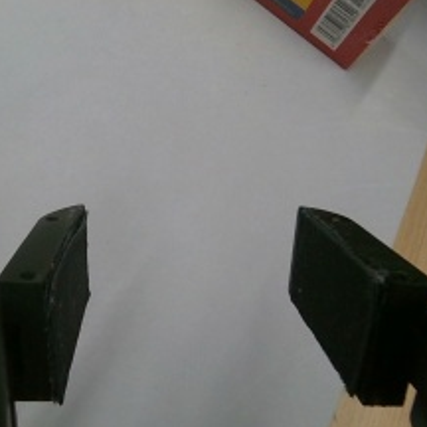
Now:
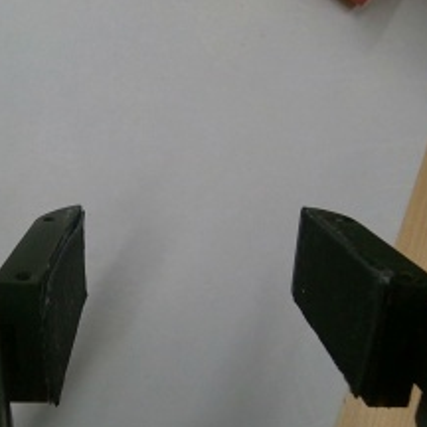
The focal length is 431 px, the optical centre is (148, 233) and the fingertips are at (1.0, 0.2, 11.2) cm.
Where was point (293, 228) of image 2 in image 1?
[290, 230]
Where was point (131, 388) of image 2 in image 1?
[134, 393]
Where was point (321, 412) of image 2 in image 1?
[316, 413]
